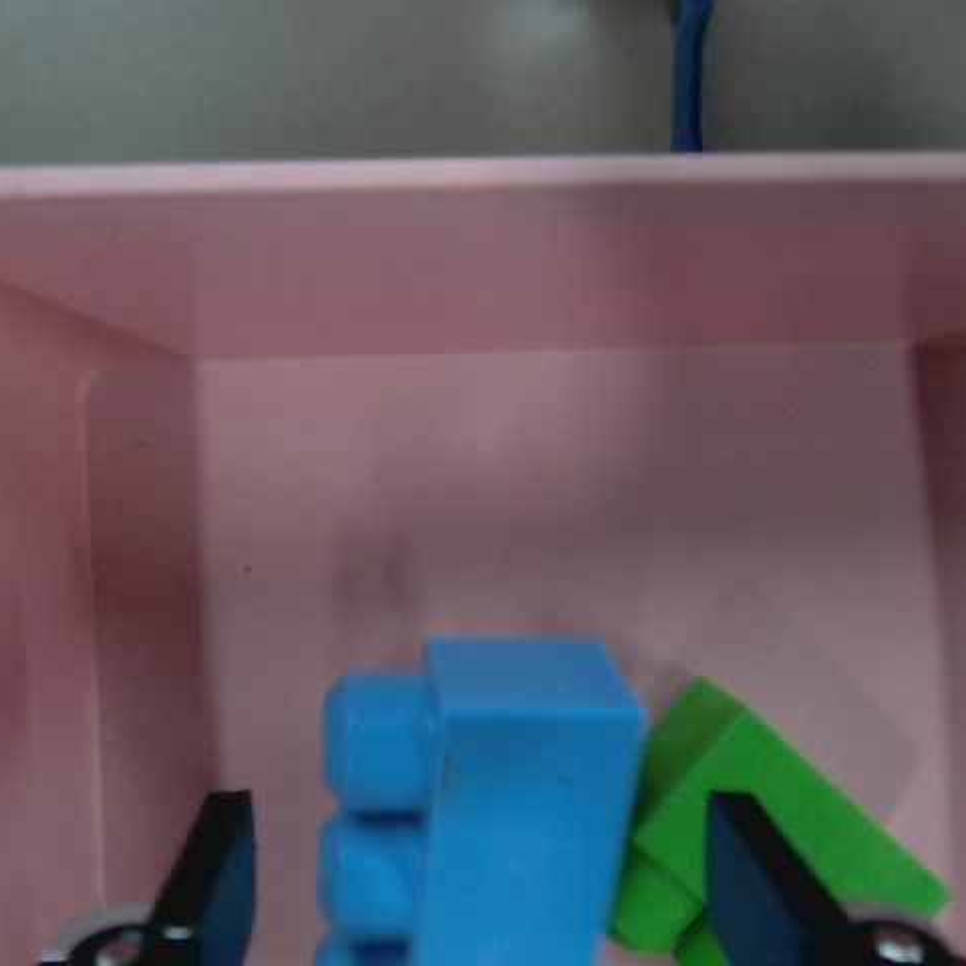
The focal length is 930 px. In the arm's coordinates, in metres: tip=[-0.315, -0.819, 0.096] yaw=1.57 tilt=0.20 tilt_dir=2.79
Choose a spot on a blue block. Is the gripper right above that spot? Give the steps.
Blue block: pixel (481, 773)
Where the gripper would land: (489, 820)
Error right in the picture: about -0.001 m
Error up in the picture: about 0.008 m
Picture right, in the arm's axes = (cos(yaw), sin(yaw)) = (cos(1.57), sin(1.57)) = (0.001, 1.000)
Picture up, in the arm's axes = (-sin(yaw), cos(yaw)) = (-1.000, 0.001)
Move = error right * picture right + error up * picture up = -0.001 * (0.001, 1.000) + 0.008 * (-1.000, 0.001) = (-0.008, -0.001) m
Target = tip + move = (-0.315, -0.819) + (-0.008, -0.001) = (-0.323, -0.820) m
Length of the move = sqrt((-0.008)^2 + (-0.001)^2) = 0.008 m
Lined up (within 0.02 m)? 0.008 < 0.02, so yes
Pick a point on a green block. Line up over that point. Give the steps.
Green block: pixel (709, 745)
Where the gripper would land: (489, 820)
Error right in the picture: about 0.054 m
Error up in the picture: about 0.003 m
Picture right, in the arm's axes = (cos(yaw), sin(yaw)) = (cos(1.57), sin(1.57)) = (0.001, 1.000)
Picture up, in the arm's axes = (-sin(yaw), cos(yaw)) = (-1.000, 0.001)
Move = error right * picture right + error up * picture up = 0.054 * (0.001, 1.000) + 0.003 * (-1.000, 0.001) = (-0.003, 0.054) m
Target = tip + move = (-0.315, -0.819) + (-0.003, 0.054) = (-0.318, -0.765) m
Length of the move = sqrt((-0.003)^2 + 0.054^2) = 0.054 m
Lined up before moving (within 0.02 m)? 0.054 >= 0.02, so no
